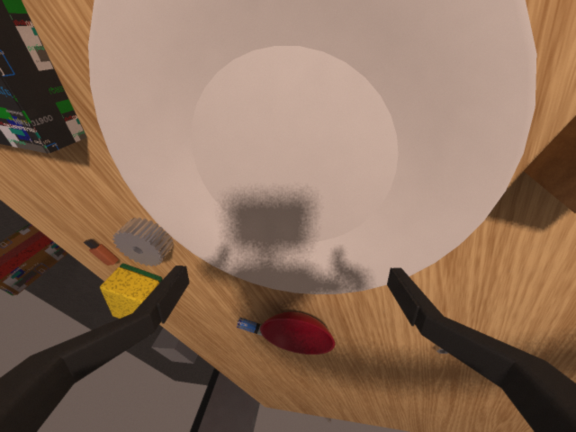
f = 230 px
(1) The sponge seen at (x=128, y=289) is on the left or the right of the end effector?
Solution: Left
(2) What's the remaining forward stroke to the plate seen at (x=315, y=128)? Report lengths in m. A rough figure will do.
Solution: 0.07 metres
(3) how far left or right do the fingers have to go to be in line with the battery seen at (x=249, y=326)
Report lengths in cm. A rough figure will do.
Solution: Left by 6 centimetres
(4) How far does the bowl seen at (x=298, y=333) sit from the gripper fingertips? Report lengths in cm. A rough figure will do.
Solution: 27 centimetres
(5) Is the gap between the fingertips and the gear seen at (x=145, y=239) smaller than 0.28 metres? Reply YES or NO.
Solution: YES
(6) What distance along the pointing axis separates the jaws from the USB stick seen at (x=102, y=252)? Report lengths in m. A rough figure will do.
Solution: 0.16 metres
